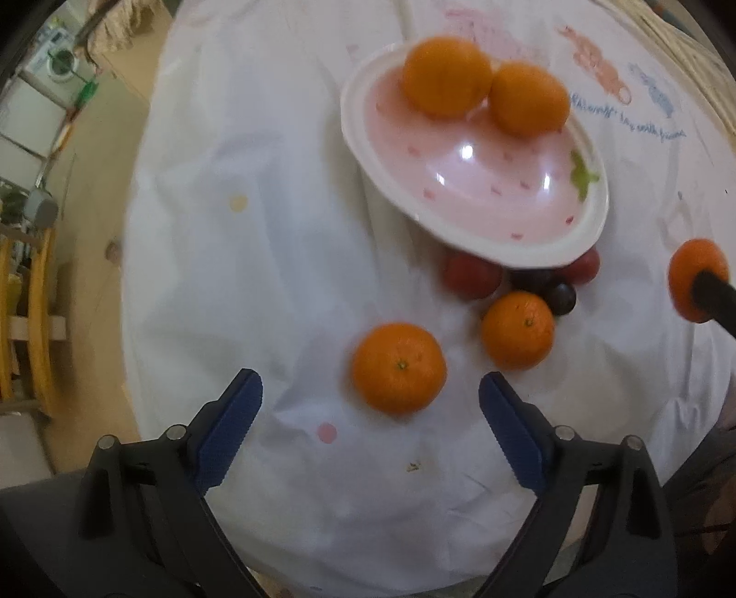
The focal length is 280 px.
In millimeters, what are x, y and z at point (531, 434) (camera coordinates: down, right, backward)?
(40, 47, -66)

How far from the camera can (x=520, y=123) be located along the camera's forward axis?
149 millimetres

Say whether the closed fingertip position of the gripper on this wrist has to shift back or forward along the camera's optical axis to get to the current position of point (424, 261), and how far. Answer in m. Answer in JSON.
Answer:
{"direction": "forward", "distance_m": 0.022}

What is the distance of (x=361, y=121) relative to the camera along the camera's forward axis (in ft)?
0.48

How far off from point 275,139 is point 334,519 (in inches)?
8.68

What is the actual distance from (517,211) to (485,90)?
87 mm

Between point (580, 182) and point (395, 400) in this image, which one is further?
point (580, 182)

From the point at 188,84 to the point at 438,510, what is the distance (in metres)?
0.33

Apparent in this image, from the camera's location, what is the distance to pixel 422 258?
153mm

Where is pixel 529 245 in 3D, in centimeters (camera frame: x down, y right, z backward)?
(-2.9, 9.2, -14.4)

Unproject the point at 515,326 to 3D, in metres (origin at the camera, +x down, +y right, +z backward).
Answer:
(0.016, 0.073, -0.128)

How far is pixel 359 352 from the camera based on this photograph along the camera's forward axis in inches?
5.10

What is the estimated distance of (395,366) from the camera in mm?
120

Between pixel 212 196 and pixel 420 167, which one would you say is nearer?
pixel 212 196

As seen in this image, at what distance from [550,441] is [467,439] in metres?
0.08

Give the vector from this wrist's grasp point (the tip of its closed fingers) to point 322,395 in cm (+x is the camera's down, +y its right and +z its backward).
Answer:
(1.4, -2.3, -0.1)

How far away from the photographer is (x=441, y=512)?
0.389ft

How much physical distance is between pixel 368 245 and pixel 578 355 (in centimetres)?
15.0

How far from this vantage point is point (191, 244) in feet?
0.42

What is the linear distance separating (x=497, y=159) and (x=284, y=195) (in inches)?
5.73

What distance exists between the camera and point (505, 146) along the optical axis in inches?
6.75

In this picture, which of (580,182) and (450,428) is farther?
(580,182)

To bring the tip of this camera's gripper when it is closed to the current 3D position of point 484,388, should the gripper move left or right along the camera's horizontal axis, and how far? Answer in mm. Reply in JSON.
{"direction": "right", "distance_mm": 47}

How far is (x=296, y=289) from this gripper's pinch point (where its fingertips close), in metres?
0.05

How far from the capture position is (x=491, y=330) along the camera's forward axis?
0.14 metres
